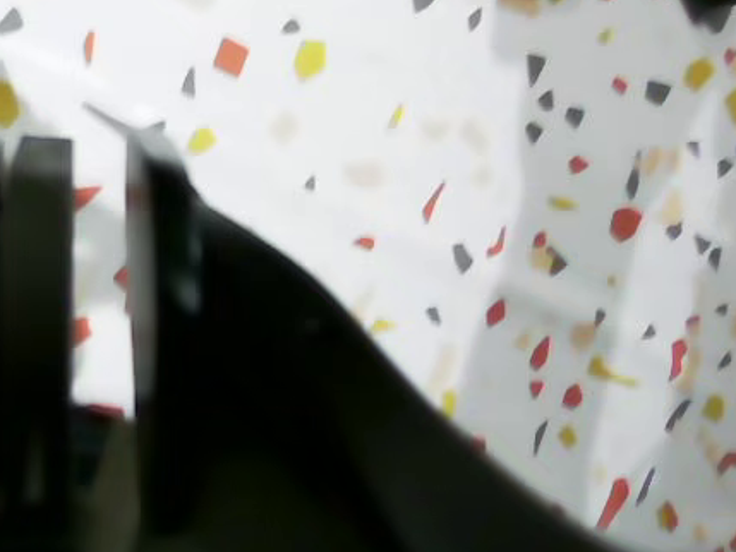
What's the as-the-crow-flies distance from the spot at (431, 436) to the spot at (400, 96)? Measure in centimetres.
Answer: roughly 23 centimetres
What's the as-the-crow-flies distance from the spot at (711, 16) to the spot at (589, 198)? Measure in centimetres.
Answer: roughly 8 centimetres
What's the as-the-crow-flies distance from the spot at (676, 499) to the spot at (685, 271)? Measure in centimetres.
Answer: roughly 10 centimetres
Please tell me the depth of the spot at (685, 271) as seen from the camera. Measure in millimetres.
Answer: That's 402 millimetres.
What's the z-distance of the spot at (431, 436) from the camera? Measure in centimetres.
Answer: It's about 7 centimetres away.
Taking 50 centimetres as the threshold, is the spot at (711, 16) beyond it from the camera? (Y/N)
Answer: N
